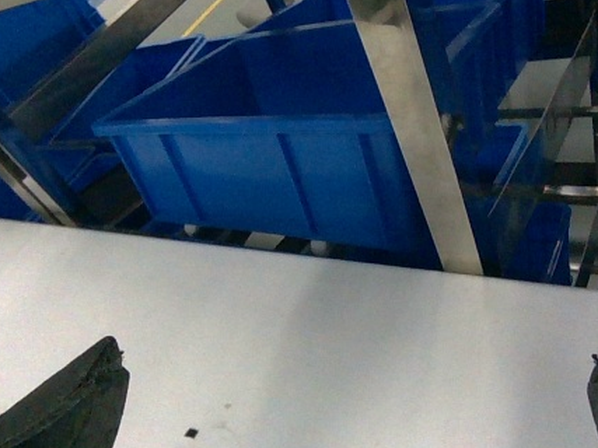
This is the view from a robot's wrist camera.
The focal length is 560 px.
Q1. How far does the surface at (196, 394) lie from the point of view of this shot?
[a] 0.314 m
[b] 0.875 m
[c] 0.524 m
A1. c

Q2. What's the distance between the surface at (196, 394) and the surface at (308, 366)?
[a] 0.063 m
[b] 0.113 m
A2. b

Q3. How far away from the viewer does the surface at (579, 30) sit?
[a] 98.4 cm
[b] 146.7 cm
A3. a

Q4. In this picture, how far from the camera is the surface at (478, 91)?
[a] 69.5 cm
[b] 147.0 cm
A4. a

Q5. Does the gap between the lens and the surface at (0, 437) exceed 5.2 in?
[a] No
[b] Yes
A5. a

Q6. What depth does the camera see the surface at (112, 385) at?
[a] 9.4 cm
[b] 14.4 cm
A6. a

